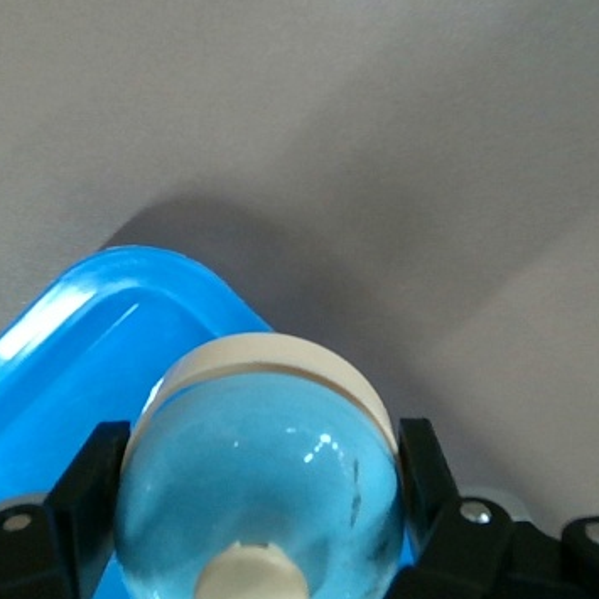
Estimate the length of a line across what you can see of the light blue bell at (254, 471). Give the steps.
True size ≈ 5.3 cm
Edges: (122, 471), (399, 471)
Apparent size = 399 − 122 = 277 px
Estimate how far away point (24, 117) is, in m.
0.223
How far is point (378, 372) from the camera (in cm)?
23.9
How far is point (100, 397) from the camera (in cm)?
23.7
